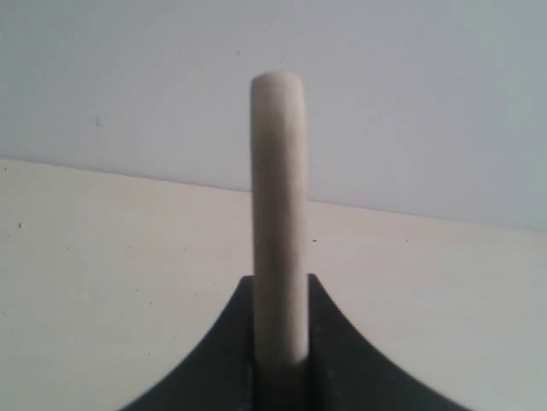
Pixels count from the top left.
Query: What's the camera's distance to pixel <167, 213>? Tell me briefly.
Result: Looking through the camera, pixel <167, 213> is about 33.4 cm away.
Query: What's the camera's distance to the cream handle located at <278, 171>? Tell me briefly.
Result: Looking through the camera, the cream handle located at <278, 171> is about 7.1 cm away.
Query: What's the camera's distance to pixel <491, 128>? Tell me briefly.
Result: Looking through the camera, pixel <491, 128> is about 42.7 cm away.
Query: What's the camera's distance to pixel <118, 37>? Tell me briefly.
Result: Looking through the camera, pixel <118, 37> is about 29.6 cm away.
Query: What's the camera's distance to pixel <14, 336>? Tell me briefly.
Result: Looking through the camera, pixel <14, 336> is about 21.6 cm away.
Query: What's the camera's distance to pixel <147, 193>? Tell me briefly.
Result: Looking through the camera, pixel <147, 193> is about 34.7 cm away.
